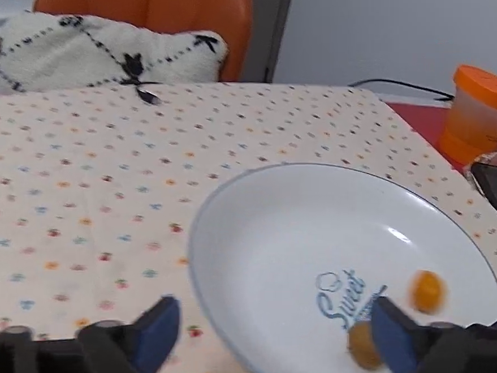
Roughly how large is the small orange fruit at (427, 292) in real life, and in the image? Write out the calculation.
True span ≈ 2.8 cm
Edge pixels: (421, 312), (434, 272)
Apparent span = sqrt((434 - 421)^2 + (312 - 272)^2) = 42 px
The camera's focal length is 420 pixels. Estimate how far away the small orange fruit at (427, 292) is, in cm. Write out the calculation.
Distance from the camera = focal length * true span / apparent span = 420 * 2.8 / 42 = 28.0 cm
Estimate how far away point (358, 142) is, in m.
0.463
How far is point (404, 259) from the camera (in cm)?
30.6
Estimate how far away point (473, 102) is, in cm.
44.4
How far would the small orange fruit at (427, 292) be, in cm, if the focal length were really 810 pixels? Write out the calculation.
Distance from the camera = focal length * true span / apparent span = 810 * 2.8 / 42 = 54.0 cm
